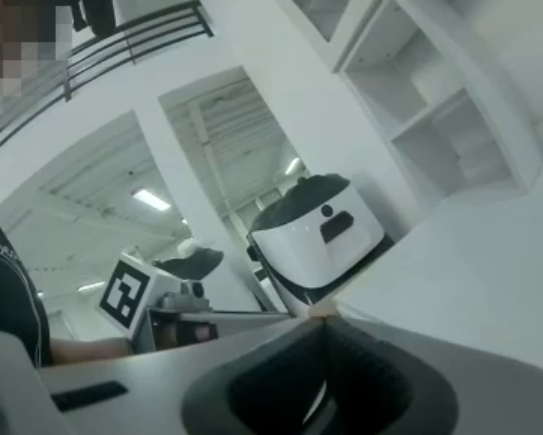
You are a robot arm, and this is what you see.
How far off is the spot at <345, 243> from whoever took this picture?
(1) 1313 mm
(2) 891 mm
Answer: 2
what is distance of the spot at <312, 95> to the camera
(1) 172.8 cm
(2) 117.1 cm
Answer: 2
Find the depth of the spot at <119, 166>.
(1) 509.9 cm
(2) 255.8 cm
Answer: 2
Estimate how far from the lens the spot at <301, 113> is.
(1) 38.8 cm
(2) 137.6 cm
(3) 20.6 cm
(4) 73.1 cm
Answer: 2
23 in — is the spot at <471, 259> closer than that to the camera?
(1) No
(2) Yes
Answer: 2
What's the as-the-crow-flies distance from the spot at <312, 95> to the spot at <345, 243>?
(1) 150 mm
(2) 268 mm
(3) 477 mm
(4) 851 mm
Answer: 4
